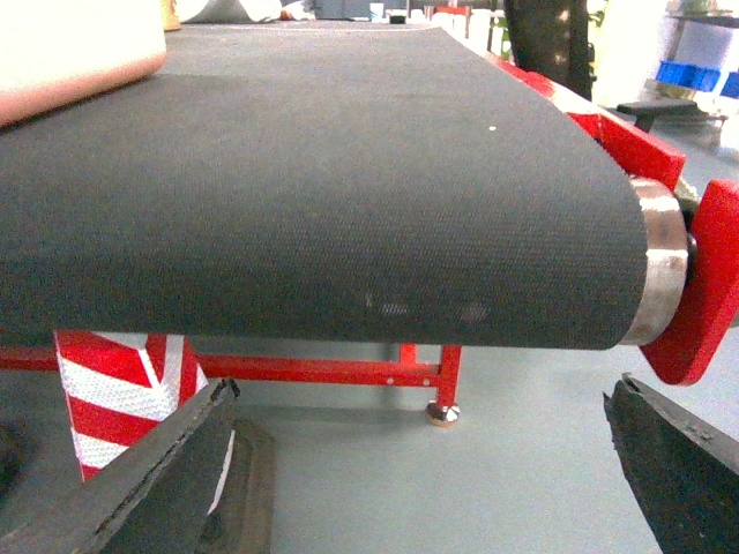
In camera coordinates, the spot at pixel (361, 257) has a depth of 20.8 centimeters.
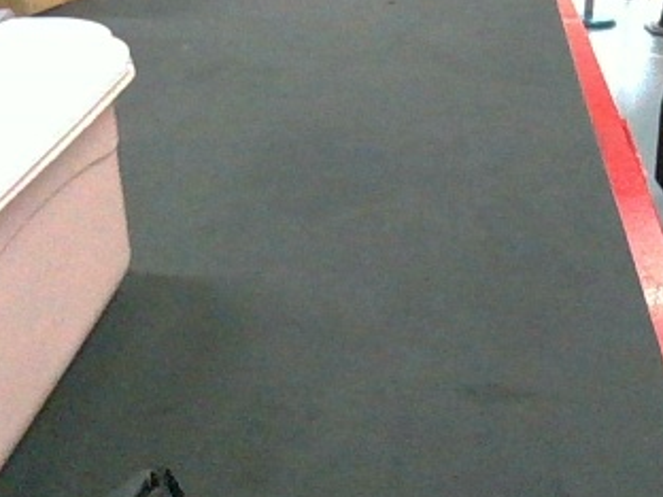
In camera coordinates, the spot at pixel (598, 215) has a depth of 64.3 centimeters.
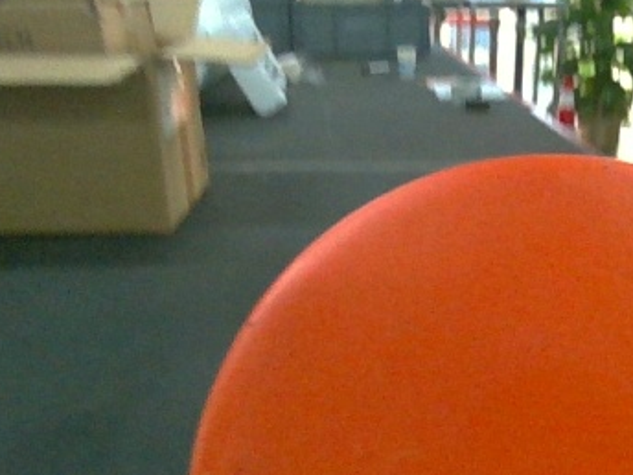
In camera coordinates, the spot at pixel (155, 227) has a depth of 110.6 centimeters.
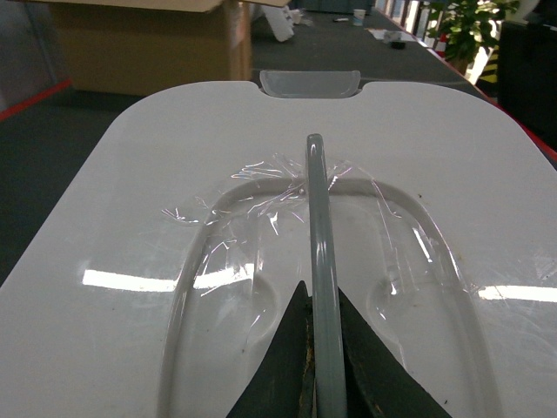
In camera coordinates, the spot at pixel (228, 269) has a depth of 13.0 centimeters.
